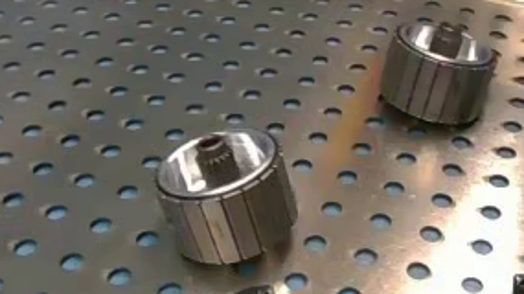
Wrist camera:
For the glossy fluted metal roller at <227, 197>, the width is 3.5 centimetres.
The glossy fluted metal roller at <227, 197> has a depth from the camera of 19.5 centimetres.
